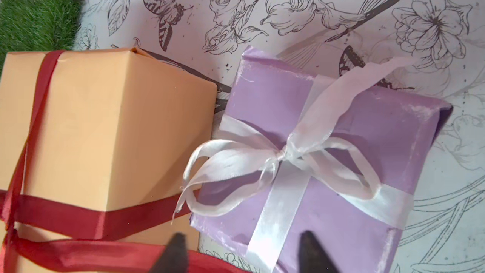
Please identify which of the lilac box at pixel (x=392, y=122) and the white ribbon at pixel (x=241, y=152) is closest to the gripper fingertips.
white ribbon
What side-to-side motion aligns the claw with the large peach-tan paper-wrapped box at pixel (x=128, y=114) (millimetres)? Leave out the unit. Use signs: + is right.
-84
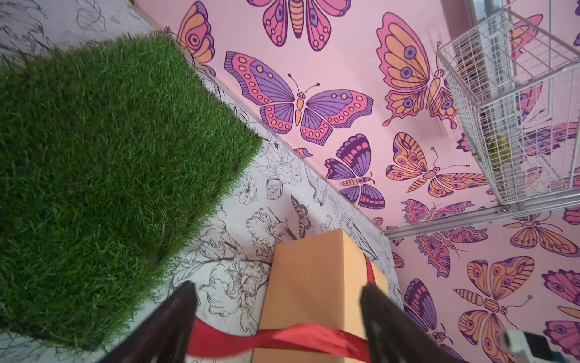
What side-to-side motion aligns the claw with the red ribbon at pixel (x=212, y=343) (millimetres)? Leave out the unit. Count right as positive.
-81
